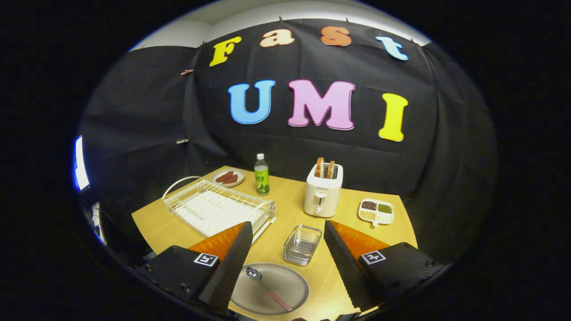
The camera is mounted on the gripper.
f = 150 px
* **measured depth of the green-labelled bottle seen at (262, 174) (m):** 0.600
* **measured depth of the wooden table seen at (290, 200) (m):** 0.609
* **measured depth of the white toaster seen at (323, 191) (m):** 0.449
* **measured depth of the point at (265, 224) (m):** 0.443
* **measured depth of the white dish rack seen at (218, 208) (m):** 0.508
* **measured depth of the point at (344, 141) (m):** 0.693
